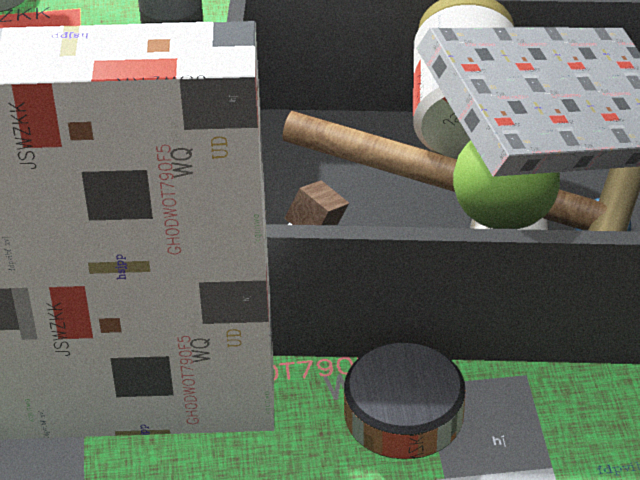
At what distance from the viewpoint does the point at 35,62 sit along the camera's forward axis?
0.935 m

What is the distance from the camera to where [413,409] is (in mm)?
1105

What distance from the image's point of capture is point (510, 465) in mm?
1112

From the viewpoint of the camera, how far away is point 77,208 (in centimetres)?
98.9

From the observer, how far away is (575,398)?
115.6 cm

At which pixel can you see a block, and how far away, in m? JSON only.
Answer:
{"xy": [316, 206], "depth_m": 1.175}

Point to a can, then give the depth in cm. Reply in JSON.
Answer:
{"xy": [404, 400], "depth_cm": 111.1}

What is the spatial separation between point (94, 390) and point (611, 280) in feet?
1.199

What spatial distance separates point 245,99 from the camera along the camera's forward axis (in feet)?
3.065

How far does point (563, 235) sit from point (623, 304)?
75 mm

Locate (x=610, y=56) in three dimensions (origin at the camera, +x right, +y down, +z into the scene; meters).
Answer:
(0.221, -0.140, 1.226)

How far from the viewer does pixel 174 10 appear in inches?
52.10

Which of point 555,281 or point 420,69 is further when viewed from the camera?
point 420,69

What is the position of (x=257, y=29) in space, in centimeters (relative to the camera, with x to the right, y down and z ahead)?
(-5.2, -17.5, 134.1)

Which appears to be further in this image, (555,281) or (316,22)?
(316,22)

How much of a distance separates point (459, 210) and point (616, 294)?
0.668 feet

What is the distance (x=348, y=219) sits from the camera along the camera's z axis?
1294 millimetres

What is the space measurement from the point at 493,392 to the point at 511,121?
19.7 centimetres

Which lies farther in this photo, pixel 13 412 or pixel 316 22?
pixel 316 22
